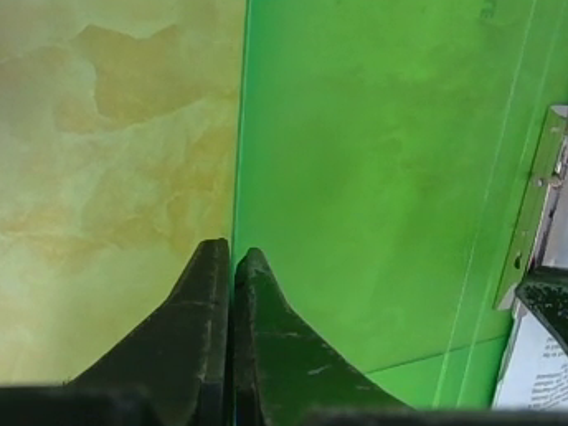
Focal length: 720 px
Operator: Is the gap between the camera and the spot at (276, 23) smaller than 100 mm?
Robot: No
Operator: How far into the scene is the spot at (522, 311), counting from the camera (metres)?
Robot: Somewhere near 0.354 m.
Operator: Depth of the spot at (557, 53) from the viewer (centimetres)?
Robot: The depth is 30.4 cm.
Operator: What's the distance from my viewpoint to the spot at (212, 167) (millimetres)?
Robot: Roughly 225 mm from the viewpoint.
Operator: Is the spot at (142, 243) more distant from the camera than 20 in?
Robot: No
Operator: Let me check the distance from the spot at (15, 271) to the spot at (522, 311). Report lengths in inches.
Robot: The distance is about 9.7 in.
